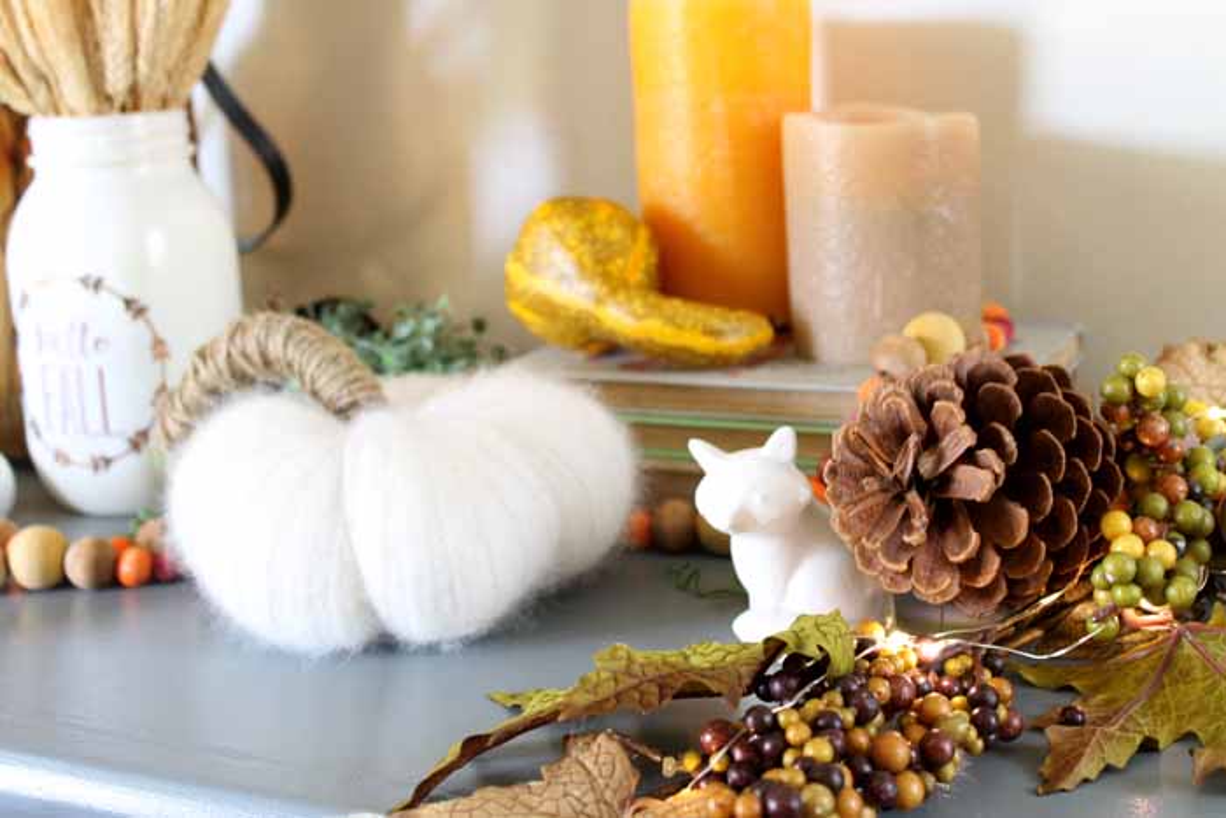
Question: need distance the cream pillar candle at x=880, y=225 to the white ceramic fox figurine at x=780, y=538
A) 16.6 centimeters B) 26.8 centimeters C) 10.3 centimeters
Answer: A) 16.6 centimeters

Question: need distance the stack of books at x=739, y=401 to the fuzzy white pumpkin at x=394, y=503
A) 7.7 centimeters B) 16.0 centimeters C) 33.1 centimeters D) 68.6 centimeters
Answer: B) 16.0 centimeters

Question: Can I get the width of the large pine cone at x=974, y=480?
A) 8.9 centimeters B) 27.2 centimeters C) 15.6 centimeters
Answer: A) 8.9 centimeters

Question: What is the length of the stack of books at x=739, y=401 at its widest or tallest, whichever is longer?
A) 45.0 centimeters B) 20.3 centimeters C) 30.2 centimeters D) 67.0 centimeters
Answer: B) 20.3 centimeters

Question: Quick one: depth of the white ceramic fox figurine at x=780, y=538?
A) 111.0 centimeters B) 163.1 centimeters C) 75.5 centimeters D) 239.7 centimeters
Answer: C) 75.5 centimeters

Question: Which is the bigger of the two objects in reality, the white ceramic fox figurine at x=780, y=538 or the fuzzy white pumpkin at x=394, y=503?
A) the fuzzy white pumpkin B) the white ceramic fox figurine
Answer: A) the fuzzy white pumpkin

